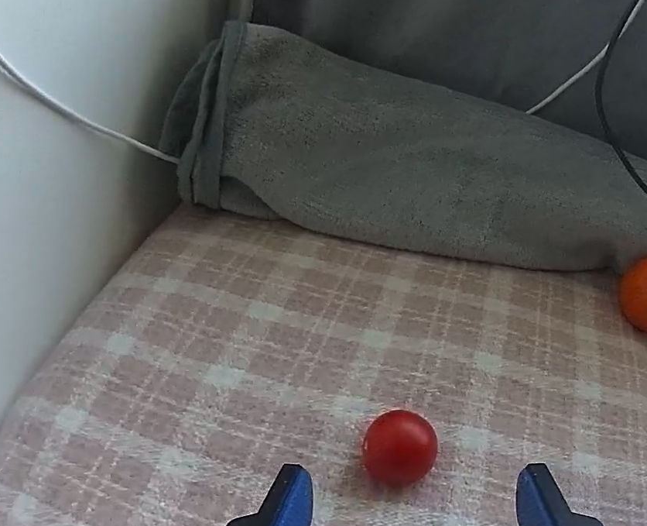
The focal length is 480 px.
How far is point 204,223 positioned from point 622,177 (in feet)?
0.75

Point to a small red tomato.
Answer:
(400, 447)

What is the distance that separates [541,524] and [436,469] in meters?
0.07

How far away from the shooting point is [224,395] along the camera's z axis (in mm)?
172

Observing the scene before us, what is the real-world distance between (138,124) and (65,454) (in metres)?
0.16

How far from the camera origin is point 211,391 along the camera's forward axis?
172mm

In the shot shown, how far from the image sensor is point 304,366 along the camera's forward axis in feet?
0.60

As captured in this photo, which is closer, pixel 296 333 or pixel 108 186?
pixel 296 333

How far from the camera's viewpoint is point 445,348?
195 millimetres

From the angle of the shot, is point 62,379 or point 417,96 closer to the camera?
point 62,379

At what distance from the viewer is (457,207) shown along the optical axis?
0.24 m

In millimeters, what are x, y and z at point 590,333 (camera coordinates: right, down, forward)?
(133, 32, 210)

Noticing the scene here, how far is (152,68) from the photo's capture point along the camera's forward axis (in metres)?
0.23

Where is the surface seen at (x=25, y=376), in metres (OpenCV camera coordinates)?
(-0.135, 0.041, 0.178)

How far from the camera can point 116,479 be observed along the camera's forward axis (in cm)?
14.1

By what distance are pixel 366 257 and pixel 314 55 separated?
0.12 metres

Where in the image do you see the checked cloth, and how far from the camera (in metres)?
[239,333], 0.196 metres

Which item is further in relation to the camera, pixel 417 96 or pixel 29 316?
pixel 417 96

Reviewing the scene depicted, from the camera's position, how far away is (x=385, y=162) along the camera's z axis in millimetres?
248
